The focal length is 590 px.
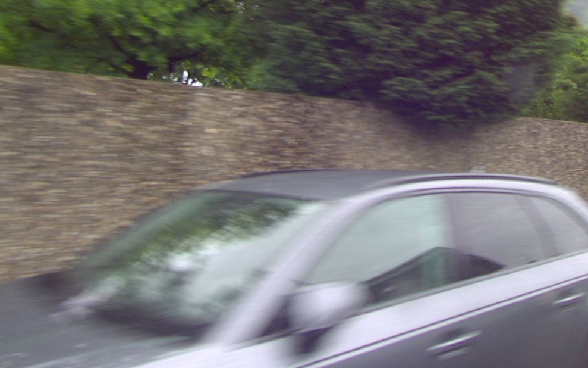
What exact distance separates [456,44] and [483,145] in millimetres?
2573

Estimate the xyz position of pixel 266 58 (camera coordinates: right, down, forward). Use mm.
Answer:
(-352, -1622, 7936)

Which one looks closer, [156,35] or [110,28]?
[156,35]

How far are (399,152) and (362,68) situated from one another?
1283 mm

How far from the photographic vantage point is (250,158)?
6.69 meters

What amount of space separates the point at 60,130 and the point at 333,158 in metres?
3.14

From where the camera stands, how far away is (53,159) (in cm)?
551

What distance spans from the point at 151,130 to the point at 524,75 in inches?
187

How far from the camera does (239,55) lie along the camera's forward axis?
12721 mm

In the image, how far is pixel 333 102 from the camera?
7374 millimetres

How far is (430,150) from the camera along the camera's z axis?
8.36 metres

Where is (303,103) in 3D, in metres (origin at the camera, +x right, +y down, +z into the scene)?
(0.13, -0.92, 7.10)

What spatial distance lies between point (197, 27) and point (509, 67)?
23.6 ft

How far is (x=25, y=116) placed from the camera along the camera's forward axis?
17.7 ft

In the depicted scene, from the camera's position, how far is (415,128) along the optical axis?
26.8 ft

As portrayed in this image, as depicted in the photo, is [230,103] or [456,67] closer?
[230,103]

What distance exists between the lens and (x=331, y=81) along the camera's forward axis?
299 inches

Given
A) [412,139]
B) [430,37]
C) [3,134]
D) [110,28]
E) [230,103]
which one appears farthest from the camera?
[110,28]

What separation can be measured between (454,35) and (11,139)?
476cm

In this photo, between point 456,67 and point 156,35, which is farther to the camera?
point 156,35

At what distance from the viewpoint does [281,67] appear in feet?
25.9

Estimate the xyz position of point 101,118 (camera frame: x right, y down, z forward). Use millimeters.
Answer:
(-1786, -595, 5764)

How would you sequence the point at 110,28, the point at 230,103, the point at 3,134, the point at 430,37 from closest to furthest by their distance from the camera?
the point at 3,134 → the point at 230,103 → the point at 430,37 → the point at 110,28
